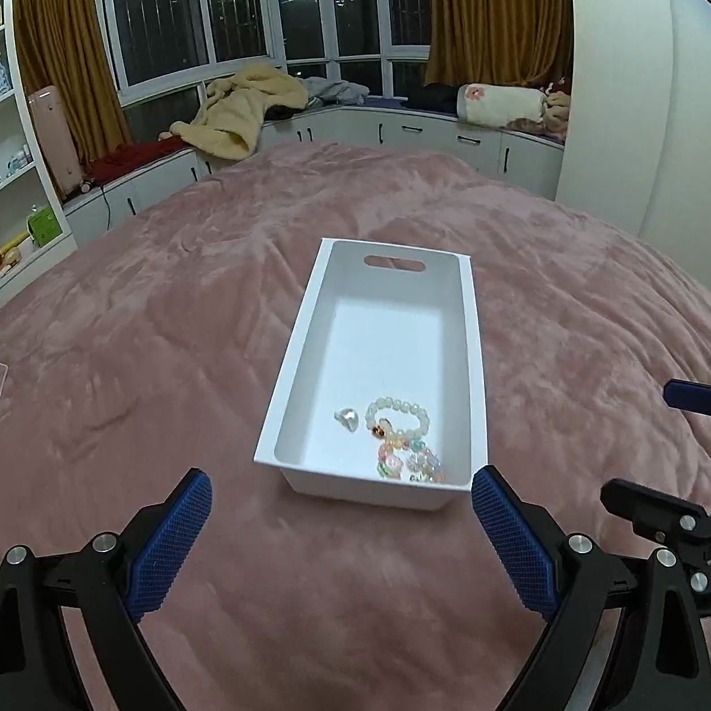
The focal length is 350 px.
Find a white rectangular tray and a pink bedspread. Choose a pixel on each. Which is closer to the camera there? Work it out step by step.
White rectangular tray: pixel (472, 348), depth ≈ 31.6 cm
Pink bedspread: pixel (136, 382), depth ≈ 41.1 cm
Depths: 31.6 < 41.1
Closer: white rectangular tray
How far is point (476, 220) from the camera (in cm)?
62.7
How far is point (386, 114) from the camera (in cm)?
161.8
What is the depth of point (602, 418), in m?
0.34
